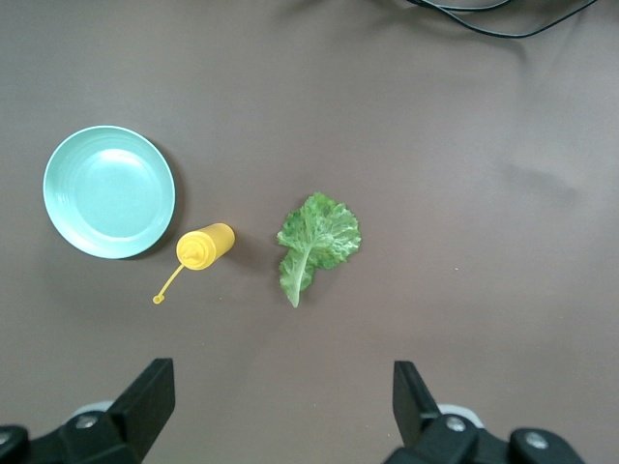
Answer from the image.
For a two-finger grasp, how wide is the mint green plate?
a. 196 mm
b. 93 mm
a

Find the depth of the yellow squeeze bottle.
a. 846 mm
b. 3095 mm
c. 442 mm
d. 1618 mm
c

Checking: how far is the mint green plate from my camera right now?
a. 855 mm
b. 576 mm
b

